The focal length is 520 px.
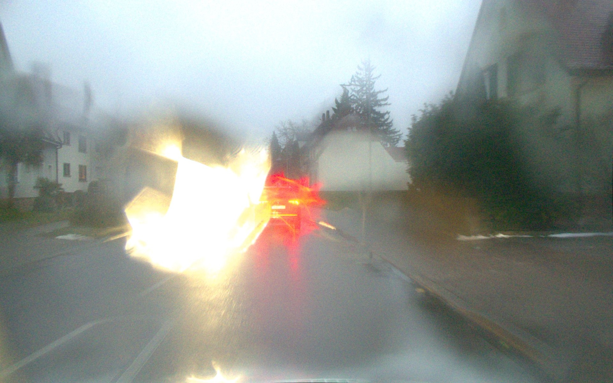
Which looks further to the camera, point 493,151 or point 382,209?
point 382,209

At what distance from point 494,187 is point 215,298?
387 inches

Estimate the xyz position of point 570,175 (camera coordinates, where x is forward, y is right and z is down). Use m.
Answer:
(17.07, 8.57, -0.41)

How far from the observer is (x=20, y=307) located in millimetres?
7315

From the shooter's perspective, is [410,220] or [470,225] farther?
[410,220]

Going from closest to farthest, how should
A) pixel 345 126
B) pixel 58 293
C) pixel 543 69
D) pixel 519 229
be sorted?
1. pixel 58 293
2. pixel 519 229
3. pixel 543 69
4. pixel 345 126

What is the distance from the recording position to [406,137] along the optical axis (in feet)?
65.0

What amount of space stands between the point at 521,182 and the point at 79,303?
1169 cm

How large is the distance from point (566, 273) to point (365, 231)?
10051 mm

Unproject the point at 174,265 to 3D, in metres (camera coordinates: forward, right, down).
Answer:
(10.93, -2.90, 1.56)

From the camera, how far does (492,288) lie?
7.67m

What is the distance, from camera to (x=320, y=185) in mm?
62006

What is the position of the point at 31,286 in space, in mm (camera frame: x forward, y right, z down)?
(8907, -4843, 1616)

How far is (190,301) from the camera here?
7344 millimetres

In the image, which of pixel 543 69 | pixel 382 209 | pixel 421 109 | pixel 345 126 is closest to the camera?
pixel 421 109

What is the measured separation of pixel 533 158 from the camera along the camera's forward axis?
46.6ft

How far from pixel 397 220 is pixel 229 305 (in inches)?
589

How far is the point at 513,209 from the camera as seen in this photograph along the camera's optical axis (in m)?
14.1

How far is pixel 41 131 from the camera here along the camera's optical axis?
24.3m

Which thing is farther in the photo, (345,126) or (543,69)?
(345,126)

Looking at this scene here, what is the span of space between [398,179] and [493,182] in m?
48.3

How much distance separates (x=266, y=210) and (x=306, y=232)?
5.48 ft

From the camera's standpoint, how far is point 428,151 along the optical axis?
16597 millimetres
